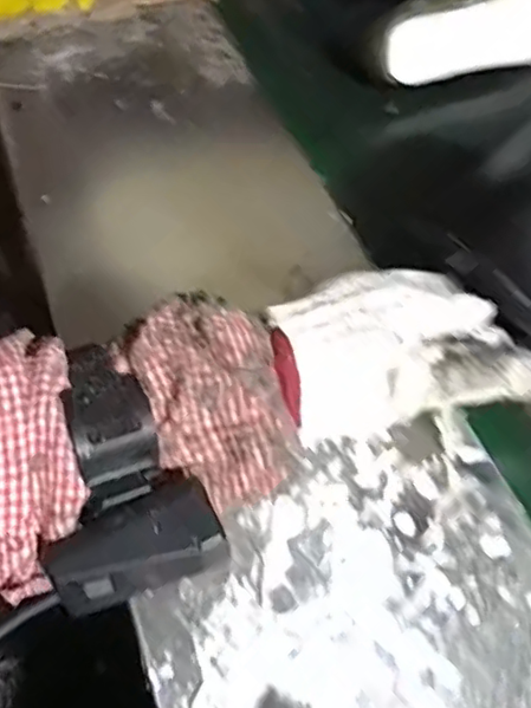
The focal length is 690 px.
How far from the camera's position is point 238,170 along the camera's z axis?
0.622 meters

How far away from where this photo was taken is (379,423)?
372 mm

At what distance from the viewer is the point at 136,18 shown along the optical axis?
2.019 feet

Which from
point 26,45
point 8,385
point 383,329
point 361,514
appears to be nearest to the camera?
point 8,385

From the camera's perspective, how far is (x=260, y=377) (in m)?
0.299

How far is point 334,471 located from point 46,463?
18.2cm

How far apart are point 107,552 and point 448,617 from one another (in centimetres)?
18.9

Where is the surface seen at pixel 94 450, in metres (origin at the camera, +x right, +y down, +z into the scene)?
(-0.071, 0.040, 0.285)

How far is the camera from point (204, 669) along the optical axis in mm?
341

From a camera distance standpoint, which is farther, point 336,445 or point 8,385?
point 336,445

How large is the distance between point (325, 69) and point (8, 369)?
0.453m

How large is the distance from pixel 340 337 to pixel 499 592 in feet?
0.532

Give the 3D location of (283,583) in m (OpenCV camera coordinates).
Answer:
(0.008, 0.116, 0.367)

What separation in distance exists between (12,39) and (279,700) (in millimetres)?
547

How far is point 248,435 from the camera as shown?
299mm

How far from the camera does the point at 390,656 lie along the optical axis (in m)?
0.357

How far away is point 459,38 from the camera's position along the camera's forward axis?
60.7 cm

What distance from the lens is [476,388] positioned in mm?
373

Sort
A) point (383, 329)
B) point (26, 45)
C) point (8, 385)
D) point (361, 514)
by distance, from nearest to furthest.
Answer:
point (8, 385) < point (383, 329) < point (361, 514) < point (26, 45)

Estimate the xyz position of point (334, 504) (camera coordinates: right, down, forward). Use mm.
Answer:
(35, 80, 387)

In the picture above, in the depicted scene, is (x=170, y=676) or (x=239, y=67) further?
(x=239, y=67)

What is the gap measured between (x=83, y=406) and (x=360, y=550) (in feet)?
0.579
